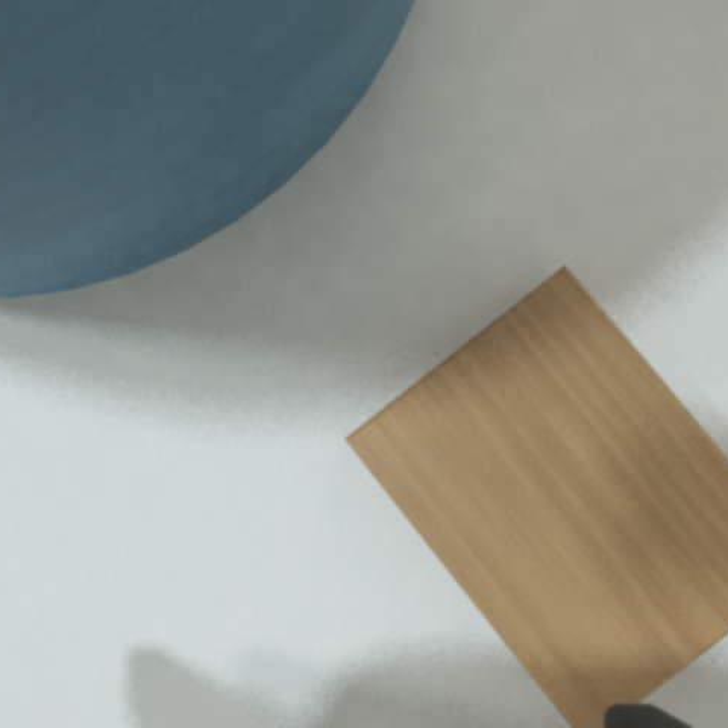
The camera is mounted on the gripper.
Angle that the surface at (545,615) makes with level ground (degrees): 0
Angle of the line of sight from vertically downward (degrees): 5
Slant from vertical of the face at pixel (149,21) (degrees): 5
